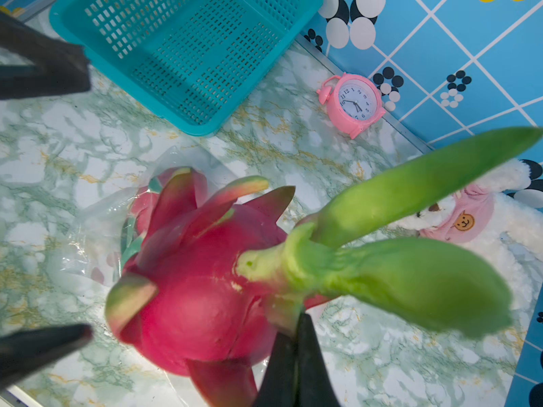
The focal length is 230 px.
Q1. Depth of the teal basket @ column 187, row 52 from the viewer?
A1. 45.0 cm

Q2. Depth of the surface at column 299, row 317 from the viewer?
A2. 8.8 cm

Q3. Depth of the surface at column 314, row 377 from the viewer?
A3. 6.3 cm

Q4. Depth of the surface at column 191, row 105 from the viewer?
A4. 43.2 cm

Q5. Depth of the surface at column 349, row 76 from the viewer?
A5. 44.5 cm

